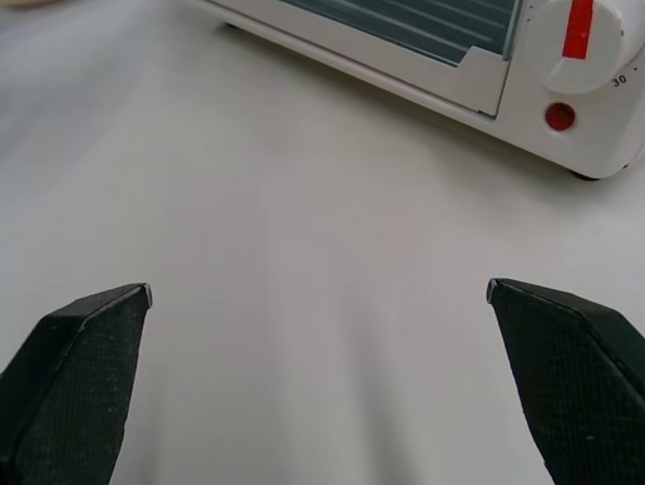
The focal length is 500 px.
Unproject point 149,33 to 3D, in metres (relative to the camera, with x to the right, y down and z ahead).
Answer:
(-0.132, -0.160, 0.380)

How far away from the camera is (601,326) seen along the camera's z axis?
2.89 inches

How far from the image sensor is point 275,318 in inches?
7.69

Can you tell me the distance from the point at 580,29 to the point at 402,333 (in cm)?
12.2

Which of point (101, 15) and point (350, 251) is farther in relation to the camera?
point (101, 15)

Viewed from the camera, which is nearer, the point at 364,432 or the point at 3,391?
the point at 3,391

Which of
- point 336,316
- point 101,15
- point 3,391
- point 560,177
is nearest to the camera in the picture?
point 3,391

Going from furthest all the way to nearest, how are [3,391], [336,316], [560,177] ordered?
[560,177]
[336,316]
[3,391]

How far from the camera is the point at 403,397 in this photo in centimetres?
16.9

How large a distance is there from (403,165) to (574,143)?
0.08m

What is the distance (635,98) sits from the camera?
18.7 centimetres

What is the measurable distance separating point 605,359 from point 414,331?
0.12m

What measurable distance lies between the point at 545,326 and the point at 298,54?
29.4cm

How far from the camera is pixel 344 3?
0.996 ft

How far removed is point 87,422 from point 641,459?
0.07m

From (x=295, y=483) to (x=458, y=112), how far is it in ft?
0.59

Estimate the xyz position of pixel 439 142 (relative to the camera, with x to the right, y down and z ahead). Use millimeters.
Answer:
(60, -51, 261)

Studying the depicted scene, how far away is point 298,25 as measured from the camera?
289 millimetres

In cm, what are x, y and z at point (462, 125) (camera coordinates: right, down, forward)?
(7.4, -6.2, 26.9)

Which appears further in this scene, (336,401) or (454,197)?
(454,197)

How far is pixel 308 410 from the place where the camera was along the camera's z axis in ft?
0.55

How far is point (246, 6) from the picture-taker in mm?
311

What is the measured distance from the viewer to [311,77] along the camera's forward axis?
0.31m
